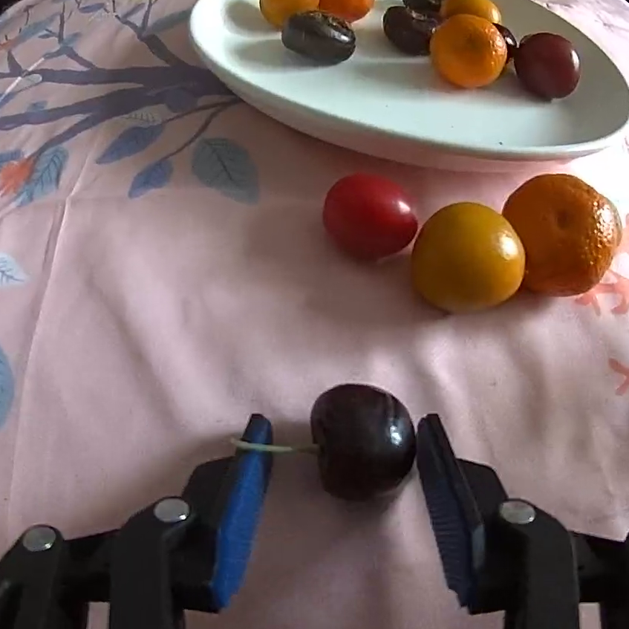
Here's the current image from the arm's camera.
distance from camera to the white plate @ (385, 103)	20.6 centimetres
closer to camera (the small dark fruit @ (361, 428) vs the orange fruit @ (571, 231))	The small dark fruit
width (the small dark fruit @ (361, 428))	2.5 centimetres
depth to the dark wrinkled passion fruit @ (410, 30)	22.5 centimetres
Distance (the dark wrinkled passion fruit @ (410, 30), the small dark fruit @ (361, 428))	22.4 centimetres
